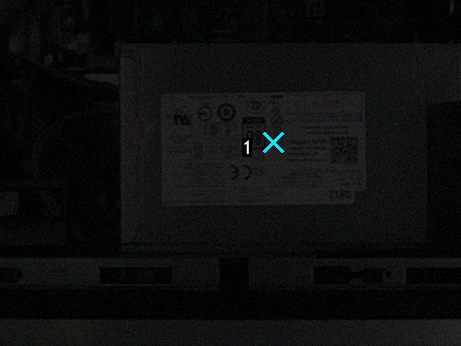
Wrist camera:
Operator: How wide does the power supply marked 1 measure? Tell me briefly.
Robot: Approximately 0.077 metres.
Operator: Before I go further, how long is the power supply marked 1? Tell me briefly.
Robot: Probably 0.108 metres.
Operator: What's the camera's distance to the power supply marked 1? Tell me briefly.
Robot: 0.232 metres.
